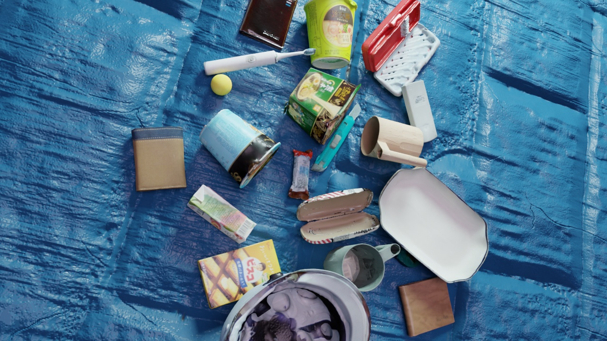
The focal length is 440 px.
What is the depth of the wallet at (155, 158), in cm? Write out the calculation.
Opposite edges: (158, 127), (158, 189)
Physical size ≈ 11.3 cm
Size in the image = 189 − 127 = 62 px
Distance from the camera = focal length × physical size ÷ size in the image = 440 × 11.3 ÷ 62 = 80.2 cm
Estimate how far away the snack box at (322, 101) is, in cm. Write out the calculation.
Opposite edges: (346, 80), (311, 137)
Physical size ≈ 13.1 cm
Size in the image = √((346 − 311)² + (137 − 80)²) = 67 px
Distance from the camera = focal length × physical size ÷ size in the image = 440 × 13.1 ÷ 67 = 86.0 cm
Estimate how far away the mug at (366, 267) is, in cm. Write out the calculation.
Opposite edges: (327, 255), (397, 255)
Physical size ≈ 13.2 cm
Size in the image = 397 − 327 = 70 px
Distance from the camera = focal length × physical size ÷ size in the image = 440 × 13.2 ÷ 70 = 83.0 cm
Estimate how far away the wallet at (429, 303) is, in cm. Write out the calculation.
Opposite edges: (421, 280), (432, 330)
Physical size ≈ 10.4 cm
Size in the image = √((432 − 421)² + (330 − 280)²) = 51 px
Distance from the camera = focal length × physical size ÷ size in the image = 440 × 10.4 ÷ 51 = 89.7 cm
